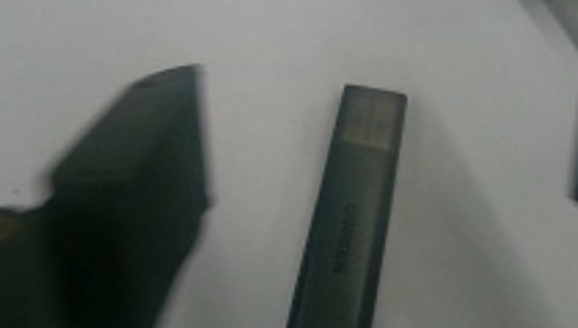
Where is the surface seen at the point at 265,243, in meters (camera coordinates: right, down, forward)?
(-0.005, 0.019, 0.146)

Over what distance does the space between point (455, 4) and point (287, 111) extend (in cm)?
5.4

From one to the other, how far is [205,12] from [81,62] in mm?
35

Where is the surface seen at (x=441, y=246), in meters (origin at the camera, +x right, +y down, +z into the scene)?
(0.036, 0.019, 0.140)

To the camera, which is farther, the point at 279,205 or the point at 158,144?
the point at 279,205

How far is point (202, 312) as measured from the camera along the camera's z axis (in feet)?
0.473

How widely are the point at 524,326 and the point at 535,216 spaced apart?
1.00 inches

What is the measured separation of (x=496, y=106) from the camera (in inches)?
5.77

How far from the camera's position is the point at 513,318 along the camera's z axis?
5.30 inches

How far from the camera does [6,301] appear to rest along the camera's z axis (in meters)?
0.061

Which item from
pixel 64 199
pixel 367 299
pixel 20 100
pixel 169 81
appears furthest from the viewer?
pixel 20 100

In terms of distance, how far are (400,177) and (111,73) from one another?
81 millimetres

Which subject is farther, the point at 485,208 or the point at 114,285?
the point at 485,208

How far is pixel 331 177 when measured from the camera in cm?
13.9

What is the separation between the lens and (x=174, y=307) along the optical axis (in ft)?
0.477

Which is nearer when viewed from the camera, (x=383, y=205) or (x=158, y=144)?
(x=158, y=144)

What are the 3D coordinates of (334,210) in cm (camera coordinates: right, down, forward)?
(1.1, 1.0, 13.7)

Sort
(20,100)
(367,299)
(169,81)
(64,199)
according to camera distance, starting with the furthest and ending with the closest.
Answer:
(20,100) > (367,299) > (169,81) > (64,199)

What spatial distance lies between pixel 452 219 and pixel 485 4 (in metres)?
0.059

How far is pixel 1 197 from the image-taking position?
157 millimetres

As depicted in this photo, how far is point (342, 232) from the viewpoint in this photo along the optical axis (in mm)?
135

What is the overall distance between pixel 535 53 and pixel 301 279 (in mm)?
83

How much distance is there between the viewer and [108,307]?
0.073 m
